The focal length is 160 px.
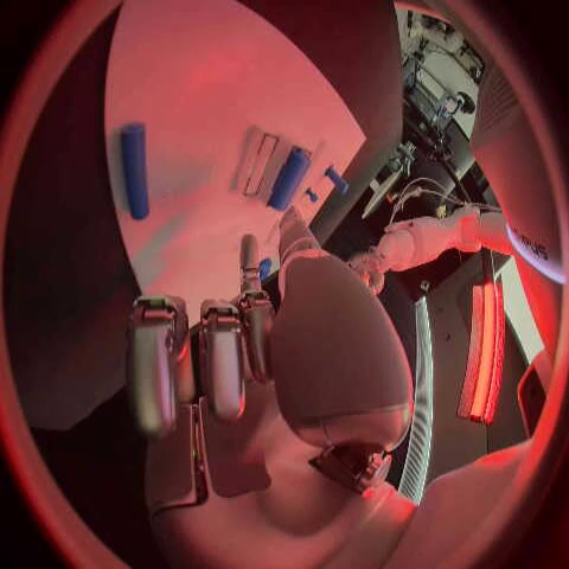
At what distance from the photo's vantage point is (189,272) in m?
0.19

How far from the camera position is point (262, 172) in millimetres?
141

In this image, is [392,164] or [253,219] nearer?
[253,219]

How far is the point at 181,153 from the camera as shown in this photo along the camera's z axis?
0.09 metres

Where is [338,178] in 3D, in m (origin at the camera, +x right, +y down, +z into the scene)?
(0.095, -0.139, 0.230)

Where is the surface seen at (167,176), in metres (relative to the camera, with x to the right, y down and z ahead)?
(-0.082, -0.063, 0.089)

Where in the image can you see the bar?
(133, 170)

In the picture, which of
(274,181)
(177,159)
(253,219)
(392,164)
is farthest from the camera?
(392,164)

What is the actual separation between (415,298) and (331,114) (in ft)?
12.35

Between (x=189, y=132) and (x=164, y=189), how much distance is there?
1.52 inches

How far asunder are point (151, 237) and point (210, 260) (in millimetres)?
97

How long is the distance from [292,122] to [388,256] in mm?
373

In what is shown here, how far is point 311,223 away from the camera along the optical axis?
412 mm

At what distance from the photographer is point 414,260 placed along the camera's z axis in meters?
0.38

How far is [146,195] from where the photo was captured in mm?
73

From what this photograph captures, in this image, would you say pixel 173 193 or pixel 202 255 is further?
pixel 202 255

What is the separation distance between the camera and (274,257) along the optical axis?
0.40 meters

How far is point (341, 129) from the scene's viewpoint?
18.7 cm
